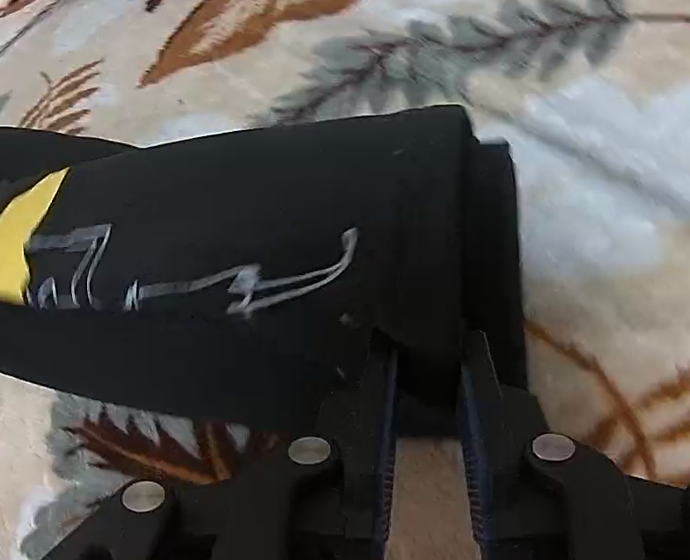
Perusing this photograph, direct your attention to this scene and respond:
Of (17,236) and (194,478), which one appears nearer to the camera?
(194,478)

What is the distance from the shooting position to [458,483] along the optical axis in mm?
141

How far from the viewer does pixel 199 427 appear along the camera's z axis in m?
0.181

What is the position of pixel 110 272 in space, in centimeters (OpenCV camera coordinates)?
(-7.8, -0.1, 16.8)

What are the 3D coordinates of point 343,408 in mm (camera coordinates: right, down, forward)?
(-1, 24, 98)

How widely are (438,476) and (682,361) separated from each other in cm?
7.6

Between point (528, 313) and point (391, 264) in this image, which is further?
point (528, 313)

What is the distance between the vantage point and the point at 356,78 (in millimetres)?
226

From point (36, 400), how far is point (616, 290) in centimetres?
23.7

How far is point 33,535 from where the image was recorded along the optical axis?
18.2 cm

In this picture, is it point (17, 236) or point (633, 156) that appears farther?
point (17, 236)

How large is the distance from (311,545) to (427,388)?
0.193ft

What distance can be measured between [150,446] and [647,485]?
164 millimetres

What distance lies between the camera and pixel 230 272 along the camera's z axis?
0.494ft

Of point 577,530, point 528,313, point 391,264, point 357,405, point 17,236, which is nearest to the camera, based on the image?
point 577,530

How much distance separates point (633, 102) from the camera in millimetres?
171

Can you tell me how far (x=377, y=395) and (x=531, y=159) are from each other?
0.377ft

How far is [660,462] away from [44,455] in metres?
0.227

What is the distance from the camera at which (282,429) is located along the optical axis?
0.539 feet

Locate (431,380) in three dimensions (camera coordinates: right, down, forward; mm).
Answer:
(20, 23, 123)

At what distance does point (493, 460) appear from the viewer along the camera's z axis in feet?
0.261

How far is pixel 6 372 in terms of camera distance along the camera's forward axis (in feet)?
0.734

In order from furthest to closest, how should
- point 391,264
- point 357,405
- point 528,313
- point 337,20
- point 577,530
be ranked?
point 337,20 > point 528,313 > point 391,264 > point 357,405 > point 577,530
